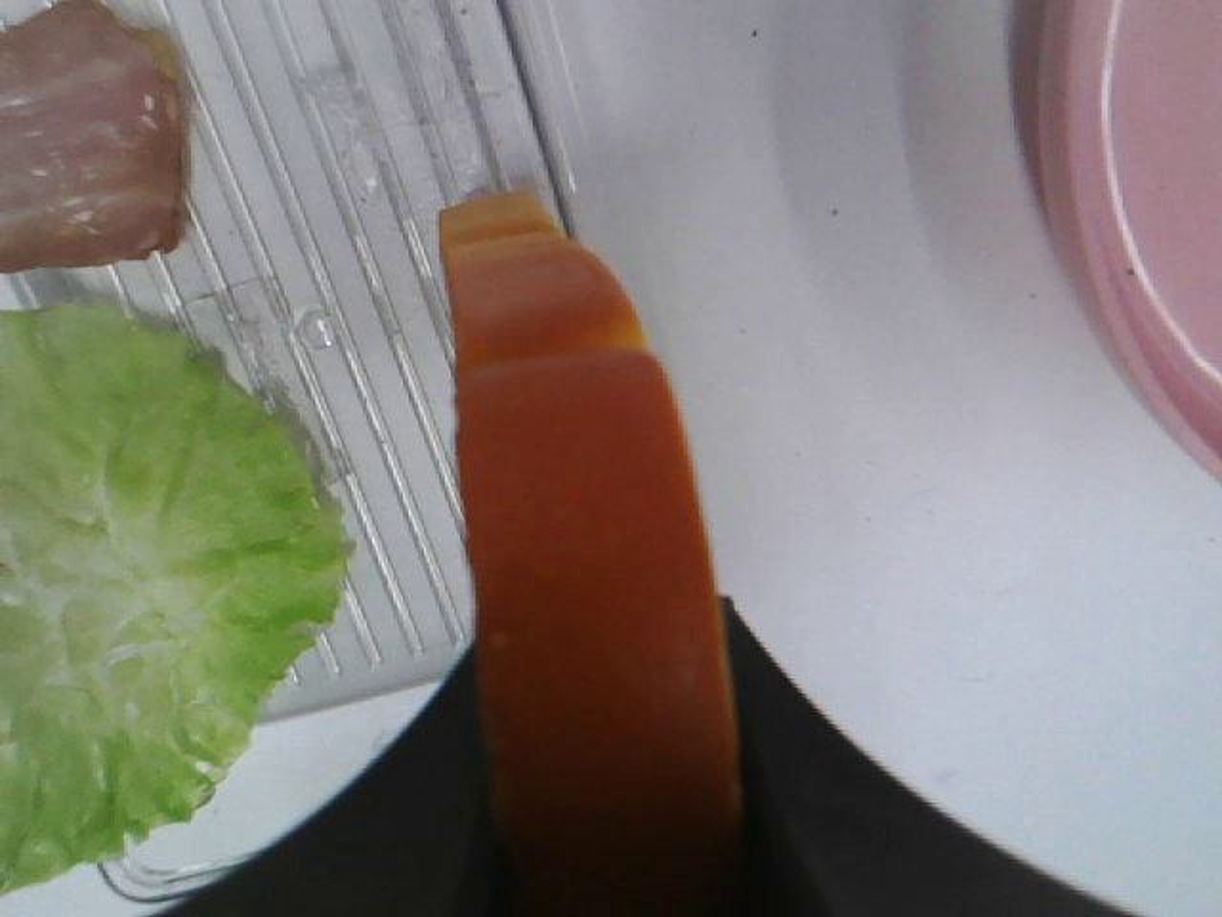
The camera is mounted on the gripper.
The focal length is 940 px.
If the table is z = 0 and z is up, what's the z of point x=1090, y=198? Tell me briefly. Its height is 25 mm.
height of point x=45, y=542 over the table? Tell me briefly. Its height is 29 mm.
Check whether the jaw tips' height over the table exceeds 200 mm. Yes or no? no
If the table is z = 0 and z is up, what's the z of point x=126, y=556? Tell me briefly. It's 16 mm up.
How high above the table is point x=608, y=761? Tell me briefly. Its height is 148 mm.
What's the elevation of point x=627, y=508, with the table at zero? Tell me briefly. Its height is 139 mm.
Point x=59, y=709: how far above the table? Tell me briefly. Its height is 44 mm.
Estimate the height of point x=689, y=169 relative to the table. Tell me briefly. Its height is 0 mm.
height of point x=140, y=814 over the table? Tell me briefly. It's 40 mm up.
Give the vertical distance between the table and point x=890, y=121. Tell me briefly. Its height is 0 mm.
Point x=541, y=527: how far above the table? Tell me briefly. It's 141 mm up.
